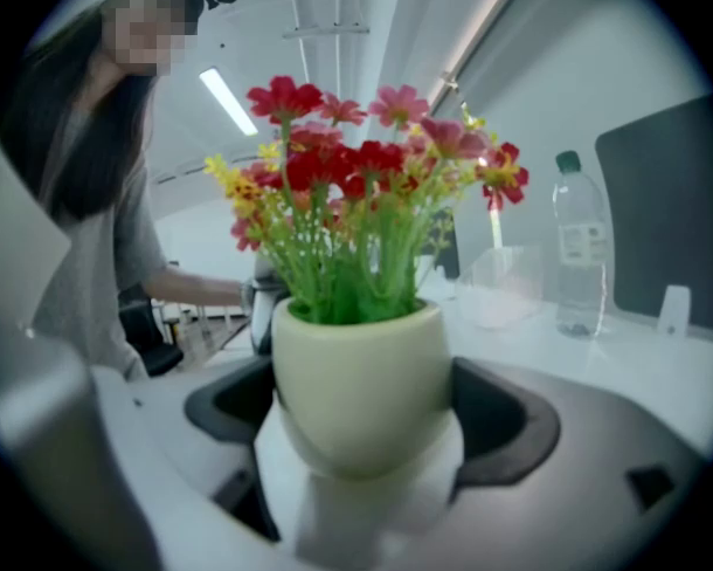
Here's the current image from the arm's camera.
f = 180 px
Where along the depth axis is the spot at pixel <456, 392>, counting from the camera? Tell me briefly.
I'd say 89 millimetres.
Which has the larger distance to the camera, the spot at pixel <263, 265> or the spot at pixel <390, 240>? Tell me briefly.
Looks like the spot at pixel <263, 265>.
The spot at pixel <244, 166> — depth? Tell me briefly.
It's about 2973 millimetres away.
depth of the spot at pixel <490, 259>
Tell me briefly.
It's about 280 millimetres away.
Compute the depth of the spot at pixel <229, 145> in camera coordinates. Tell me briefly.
Depth: 2420 millimetres.
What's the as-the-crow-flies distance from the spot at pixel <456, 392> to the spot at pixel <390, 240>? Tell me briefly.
That's roughly 97 millimetres.
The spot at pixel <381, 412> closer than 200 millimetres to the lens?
Yes
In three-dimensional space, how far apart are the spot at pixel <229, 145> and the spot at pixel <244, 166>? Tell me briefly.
It comes to 584 millimetres.
